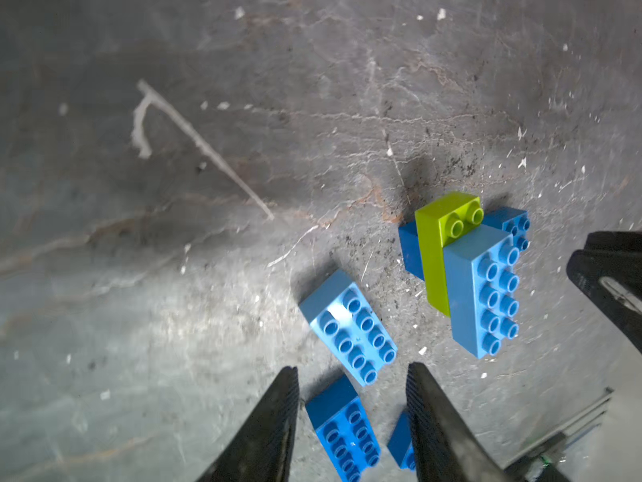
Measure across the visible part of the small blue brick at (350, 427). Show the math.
Real size: about 3.2 cm
Endpoints: (321, 443), (367, 419)
Apparent size = sqrt((367 - 321)^2 + (443 - 419)^2) = 52 px
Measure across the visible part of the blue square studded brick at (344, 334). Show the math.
Real size: about 3.0 cm
Endpoints: (329, 348), (372, 311)
Apparent size = sqrt((372 - 329)^2 + (348 - 311)^2) = 57 px
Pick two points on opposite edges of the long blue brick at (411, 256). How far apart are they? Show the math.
Real size: about 3.3 cm
Endpoints: (406, 224), (414, 275)
Apparent size = sqrt((414 - 406)^2 + (275 - 224)^2) = 52 px
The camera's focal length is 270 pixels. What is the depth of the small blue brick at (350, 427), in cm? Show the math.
Distance from the camera = focal length * real size / apparent size = 270 * 3.2 / 52 = 16.6 cm
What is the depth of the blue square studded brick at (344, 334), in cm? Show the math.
Distance from the camera = focal length * real size / apparent size = 270 * 3.0 / 57 = 14.2 cm
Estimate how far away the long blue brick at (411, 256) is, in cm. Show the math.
Distance from the camera = focal length * real size / apparent size = 270 * 3.3 / 52 = 17.1 cm
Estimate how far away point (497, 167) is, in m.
0.21
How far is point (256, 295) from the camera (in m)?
0.14
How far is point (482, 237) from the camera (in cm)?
14.3
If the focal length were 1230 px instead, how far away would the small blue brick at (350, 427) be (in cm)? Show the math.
Distance from the camera = focal length * real size / apparent size = 1230 * 3.2 / 52 = 75.7 cm
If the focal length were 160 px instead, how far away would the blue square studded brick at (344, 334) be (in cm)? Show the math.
Distance from the camera = focal length * real size / apparent size = 160 * 3.0 / 57 = 8.4 cm
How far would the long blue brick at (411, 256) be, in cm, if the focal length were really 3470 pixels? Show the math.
Distance from the camera = focal length * real size / apparent size = 3470 * 3.3 / 52 = 220.2 cm
